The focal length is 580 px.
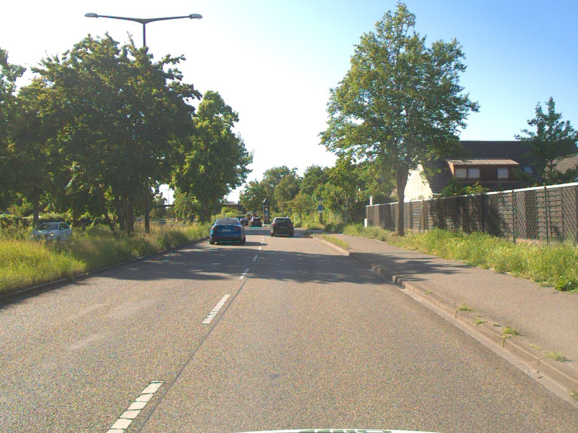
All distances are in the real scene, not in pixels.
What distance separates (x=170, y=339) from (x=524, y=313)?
16.4 ft

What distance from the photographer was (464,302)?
9.36 meters

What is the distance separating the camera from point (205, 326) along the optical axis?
26.8 feet

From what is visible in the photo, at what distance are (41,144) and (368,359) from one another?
21.3m

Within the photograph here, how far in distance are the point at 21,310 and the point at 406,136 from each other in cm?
2208

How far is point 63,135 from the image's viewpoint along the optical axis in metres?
23.4

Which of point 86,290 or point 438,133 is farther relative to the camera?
point 438,133

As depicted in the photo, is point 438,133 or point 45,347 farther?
point 438,133

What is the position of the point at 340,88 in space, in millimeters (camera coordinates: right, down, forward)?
(2854, -6777, 32250)

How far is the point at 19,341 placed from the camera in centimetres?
750

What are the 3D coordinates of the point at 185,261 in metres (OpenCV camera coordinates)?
(-3.55, 1.48, 20.26)

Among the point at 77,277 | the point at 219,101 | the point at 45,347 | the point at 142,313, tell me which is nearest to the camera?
the point at 45,347

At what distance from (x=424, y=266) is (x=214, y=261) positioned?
7.89 meters

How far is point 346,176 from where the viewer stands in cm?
4962

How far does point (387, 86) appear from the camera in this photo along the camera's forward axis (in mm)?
28646

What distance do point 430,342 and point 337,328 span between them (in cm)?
145

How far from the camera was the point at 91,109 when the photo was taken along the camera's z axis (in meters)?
23.6

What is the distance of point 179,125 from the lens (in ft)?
83.3

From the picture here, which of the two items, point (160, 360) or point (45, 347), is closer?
point (160, 360)

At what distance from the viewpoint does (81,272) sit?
14.7m

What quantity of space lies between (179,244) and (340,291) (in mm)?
17356

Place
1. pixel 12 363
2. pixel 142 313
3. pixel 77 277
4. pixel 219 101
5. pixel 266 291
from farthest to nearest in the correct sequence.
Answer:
1. pixel 219 101
2. pixel 77 277
3. pixel 266 291
4. pixel 142 313
5. pixel 12 363

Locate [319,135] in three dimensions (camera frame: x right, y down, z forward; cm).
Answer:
(176, -439, 3306)
